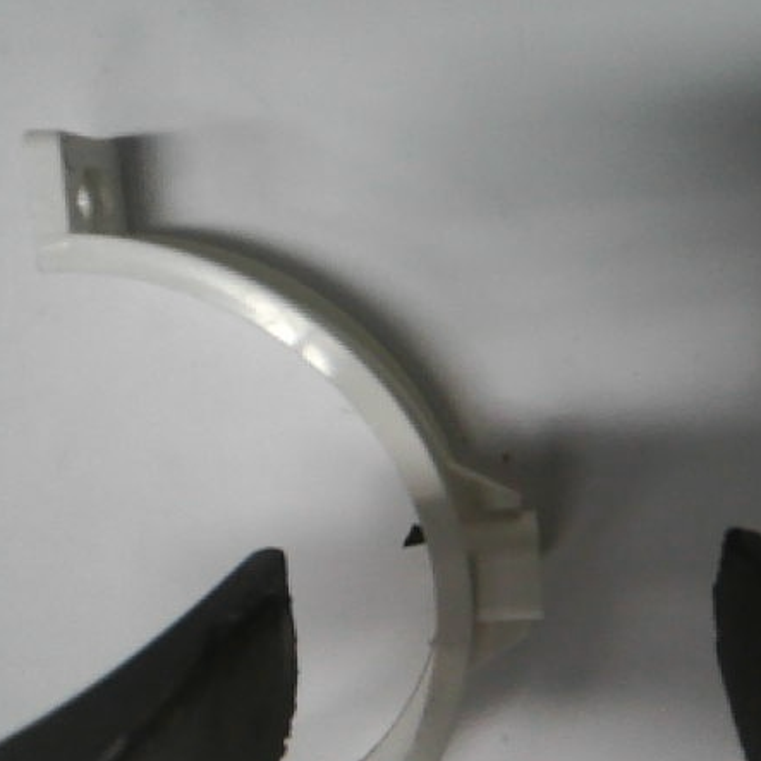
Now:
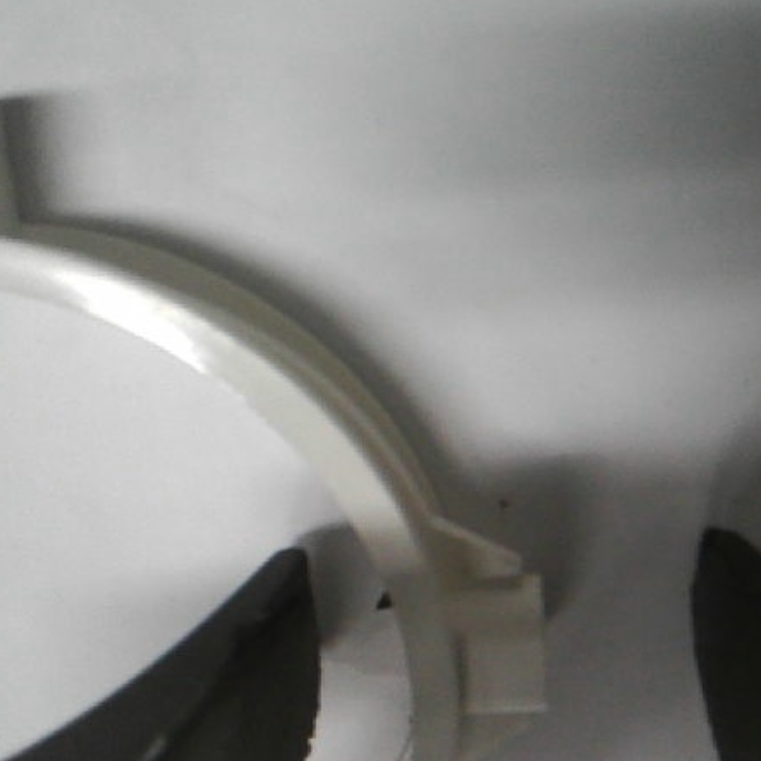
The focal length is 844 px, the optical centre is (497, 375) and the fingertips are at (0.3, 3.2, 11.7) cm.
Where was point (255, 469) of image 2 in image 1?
[312, 429]
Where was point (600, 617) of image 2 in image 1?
[587, 550]
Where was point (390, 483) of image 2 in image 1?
[424, 439]
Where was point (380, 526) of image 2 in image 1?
[414, 465]
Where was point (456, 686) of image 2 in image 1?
[470, 599]
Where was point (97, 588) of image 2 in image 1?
[174, 531]
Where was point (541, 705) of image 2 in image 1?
[539, 612]
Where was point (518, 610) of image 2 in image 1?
[518, 535]
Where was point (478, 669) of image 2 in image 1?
[487, 581]
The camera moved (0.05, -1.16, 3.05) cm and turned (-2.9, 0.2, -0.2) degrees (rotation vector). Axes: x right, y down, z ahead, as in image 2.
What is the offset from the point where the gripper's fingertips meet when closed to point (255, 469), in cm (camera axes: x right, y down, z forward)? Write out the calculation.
Same point in image 1: (312, 429)
Lens distortion: small
Corrected for the turn = (312, 429) rotated by (2.9, -0.2, 0.2) degrees = (309, 386)
Disparity in y = 386 − 469 = -83 px
Pixels from centre = 386 − 375 = 11 px
Depth = (focal length × move down − pixels from centre × move ahead) ÷ disparity = (844 × (-1.16) − 11 × 3.05) ÷ (-83) = (-979.04 − 33.55) ÷ (-83) = -1012.59 ÷ (-83) = 12.2 cm
Right of the camera = (x − centre x) × depth ÷ focal length = (255 − 497) × 12.2 ÷ 844 = -3.5 cm
Down from the camera = (y − centre y) × depth ÷ focal length = (469 − 375) × 12.2 ÷ 844 = 1.4 cm
From the fingertips = (right, down, depth) − fingertips = (-3.5, 1.4, 12.2) − (0.3, 3.2, 11.7) = (-3.8, -1.8, 0.5) cm
Between the fingers? maybe
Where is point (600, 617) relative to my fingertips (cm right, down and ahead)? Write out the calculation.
Same point in image 1: (587, 550)
Lens distortion: small
Corrected for the turn = (587, 550) rotated by (2.9, -0.2, 0.2) degrees = (583, 506)
Disparity in y = 506 − 617 = -111 px
Pixels from centre = 506 − 375 = 131 px
Depth = (focal length × move down − pixels from centre × move ahead) ÷ disparity = (844 × (-1.16) − 131 × 3.05) ÷ (-111) = (-979.04 − 399.55) ÷ (-111) = -1378.59 ÷ (-111) = 12.4 cm
Right of the camera = (x − centre x) × depth ÷ focal length = (600 − 497) × 12.4 ÷ 844 = 1.5 cm
Down from the camera = (y − centre y) × depth ÷ focal length = (617 − 375) × 12.4 ÷ 844 = 3.6 cm
From the fingertips = (right, down, depth) − fingertips = (1.5, 3.6, 12.4) − (0.3, 3.2, 11.7) = (1.2, 0.4, 0.7) cm
Between the fingers? maybe
